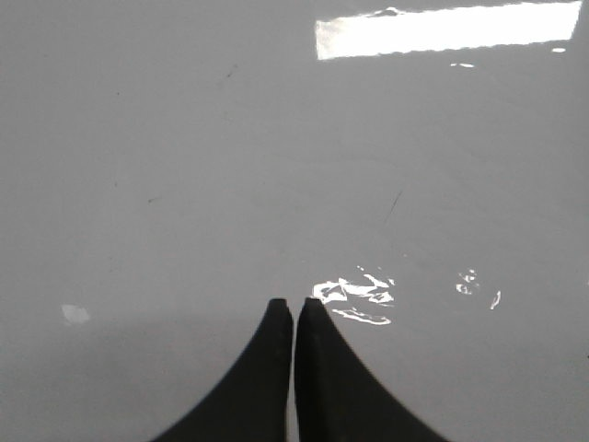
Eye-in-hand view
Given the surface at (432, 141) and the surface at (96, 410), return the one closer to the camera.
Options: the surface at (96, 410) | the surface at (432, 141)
the surface at (96, 410)
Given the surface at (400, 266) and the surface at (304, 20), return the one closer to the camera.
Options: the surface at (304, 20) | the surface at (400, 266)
the surface at (400, 266)
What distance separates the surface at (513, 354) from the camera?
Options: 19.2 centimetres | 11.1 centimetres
19.2 centimetres
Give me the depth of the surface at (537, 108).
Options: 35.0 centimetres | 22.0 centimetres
22.0 centimetres
